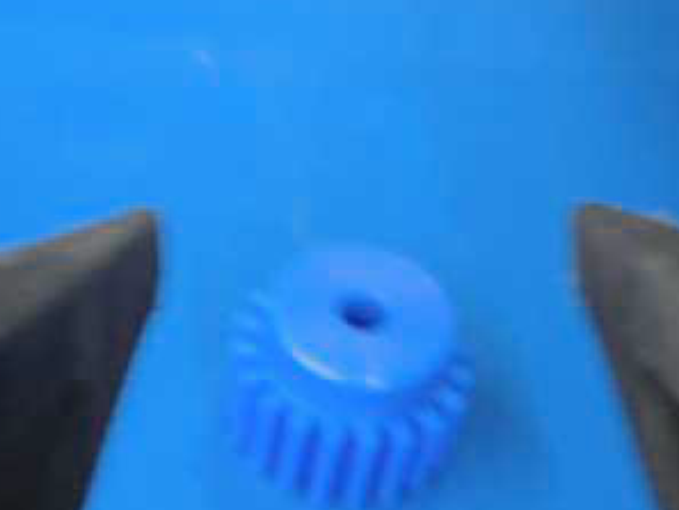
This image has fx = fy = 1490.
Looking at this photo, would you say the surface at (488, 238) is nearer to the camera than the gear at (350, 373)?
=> no
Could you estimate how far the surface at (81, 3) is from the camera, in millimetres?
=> The camera is 548 millimetres from the surface at (81, 3).
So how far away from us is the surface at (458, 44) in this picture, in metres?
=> I'd estimate 0.56 metres.
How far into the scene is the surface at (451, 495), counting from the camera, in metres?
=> Looks like 0.40 metres.
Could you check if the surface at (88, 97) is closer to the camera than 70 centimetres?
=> yes
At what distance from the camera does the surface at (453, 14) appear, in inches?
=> Roughly 23 inches from the viewpoint.
